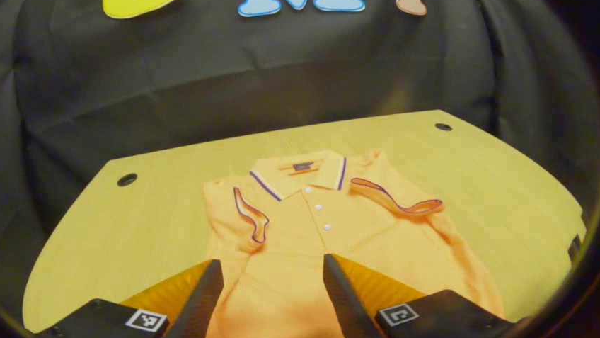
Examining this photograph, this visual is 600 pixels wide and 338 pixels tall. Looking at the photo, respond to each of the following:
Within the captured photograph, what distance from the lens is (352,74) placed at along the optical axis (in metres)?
0.60

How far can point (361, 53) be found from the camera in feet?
1.87

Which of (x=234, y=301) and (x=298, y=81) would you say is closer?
(x=234, y=301)

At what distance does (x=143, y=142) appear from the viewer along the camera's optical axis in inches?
22.92

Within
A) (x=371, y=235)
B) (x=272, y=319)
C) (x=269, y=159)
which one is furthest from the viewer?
(x=269, y=159)

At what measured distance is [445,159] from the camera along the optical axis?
0.42m

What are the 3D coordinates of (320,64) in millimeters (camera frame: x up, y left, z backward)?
(330, -65, -576)

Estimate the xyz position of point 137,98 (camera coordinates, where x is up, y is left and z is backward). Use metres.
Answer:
(0.234, 0.466, -0.504)

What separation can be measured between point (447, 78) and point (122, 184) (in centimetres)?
110.3

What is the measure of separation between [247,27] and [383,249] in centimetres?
63.4

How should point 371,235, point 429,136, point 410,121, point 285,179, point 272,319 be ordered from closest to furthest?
point 272,319, point 371,235, point 285,179, point 429,136, point 410,121

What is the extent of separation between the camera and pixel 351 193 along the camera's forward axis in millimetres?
348

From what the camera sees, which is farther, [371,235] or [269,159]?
[269,159]

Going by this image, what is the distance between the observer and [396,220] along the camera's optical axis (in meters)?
0.29

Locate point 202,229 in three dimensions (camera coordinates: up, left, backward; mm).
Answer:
(-102, 139, -295)

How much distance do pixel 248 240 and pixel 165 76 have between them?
0.55 m

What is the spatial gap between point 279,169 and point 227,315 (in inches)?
11.72

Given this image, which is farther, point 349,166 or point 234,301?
point 349,166

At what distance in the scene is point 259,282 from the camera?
21.7 cm

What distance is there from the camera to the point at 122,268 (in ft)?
0.70

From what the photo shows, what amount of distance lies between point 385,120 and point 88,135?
968 mm

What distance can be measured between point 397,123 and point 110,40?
900 millimetres

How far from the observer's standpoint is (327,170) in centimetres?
40.4
